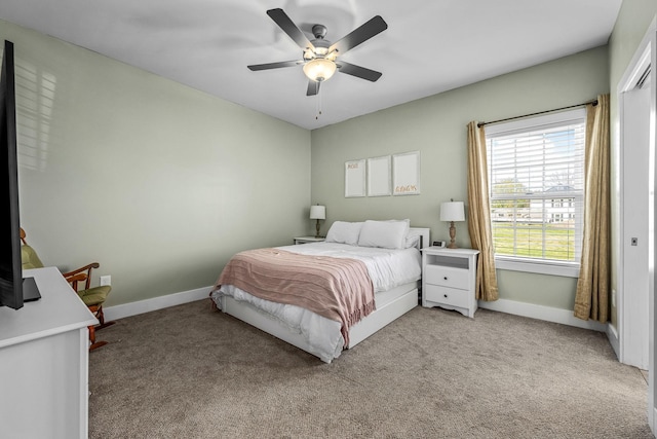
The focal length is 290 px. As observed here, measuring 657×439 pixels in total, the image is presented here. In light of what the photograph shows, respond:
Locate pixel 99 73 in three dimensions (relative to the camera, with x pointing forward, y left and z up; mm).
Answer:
(2922, 2334, 1483)

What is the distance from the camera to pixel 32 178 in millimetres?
2557

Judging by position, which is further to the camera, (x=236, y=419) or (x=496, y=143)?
(x=496, y=143)

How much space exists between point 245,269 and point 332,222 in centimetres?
239

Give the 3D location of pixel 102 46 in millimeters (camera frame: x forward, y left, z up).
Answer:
(2791, 2200, 1676)

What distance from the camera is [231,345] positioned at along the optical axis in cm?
248

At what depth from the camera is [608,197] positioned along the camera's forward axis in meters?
2.61

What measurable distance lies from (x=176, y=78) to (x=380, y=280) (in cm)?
329

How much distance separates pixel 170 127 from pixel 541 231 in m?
4.43

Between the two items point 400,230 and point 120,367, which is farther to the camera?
point 400,230

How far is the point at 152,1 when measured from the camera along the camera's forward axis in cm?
220

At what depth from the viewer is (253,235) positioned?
4.41m

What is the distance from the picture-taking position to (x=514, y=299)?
3246mm

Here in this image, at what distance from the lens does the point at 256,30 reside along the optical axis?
251 cm

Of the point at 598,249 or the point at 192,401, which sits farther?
the point at 598,249

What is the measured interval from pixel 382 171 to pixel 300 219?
1738 millimetres

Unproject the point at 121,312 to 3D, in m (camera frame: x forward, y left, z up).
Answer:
(3.07, 2.21, -0.99)

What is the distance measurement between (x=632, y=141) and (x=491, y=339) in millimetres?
1923

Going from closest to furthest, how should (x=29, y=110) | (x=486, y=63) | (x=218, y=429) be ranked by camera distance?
(x=218, y=429), (x=29, y=110), (x=486, y=63)

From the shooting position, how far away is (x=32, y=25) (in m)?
2.49

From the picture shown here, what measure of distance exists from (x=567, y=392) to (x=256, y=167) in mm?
4163

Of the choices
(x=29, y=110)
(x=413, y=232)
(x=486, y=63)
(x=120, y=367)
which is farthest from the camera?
(x=413, y=232)

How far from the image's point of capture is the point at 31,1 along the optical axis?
2211mm
